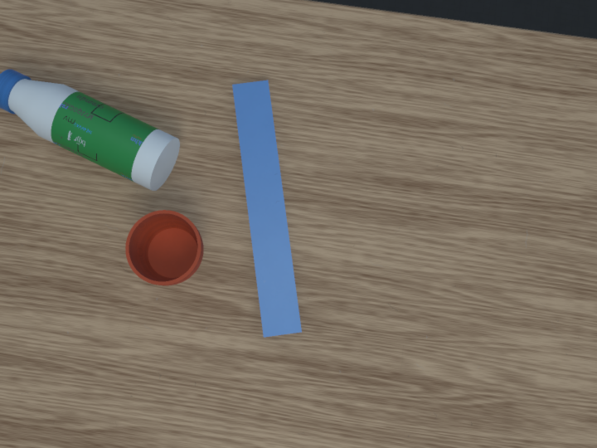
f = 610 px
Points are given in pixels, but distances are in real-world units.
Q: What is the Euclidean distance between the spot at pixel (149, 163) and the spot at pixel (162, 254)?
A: about 6.9 cm
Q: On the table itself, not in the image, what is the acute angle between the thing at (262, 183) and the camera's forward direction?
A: about 10°
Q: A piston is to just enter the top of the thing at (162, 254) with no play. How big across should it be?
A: about 4.7 cm
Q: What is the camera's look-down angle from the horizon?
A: about 81°
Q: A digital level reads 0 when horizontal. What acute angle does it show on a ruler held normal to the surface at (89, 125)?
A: about 86°
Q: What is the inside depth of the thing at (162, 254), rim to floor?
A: about 3.4 cm
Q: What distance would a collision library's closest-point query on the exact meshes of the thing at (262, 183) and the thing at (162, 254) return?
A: about 3.6 cm
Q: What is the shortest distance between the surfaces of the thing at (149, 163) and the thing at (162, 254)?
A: about 2.2 cm
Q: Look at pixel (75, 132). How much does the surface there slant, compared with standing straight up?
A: about 63°
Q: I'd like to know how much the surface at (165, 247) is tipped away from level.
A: about 0°
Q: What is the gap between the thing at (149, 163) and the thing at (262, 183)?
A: about 4.5 cm
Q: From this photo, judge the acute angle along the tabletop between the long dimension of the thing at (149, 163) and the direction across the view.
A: about 26°
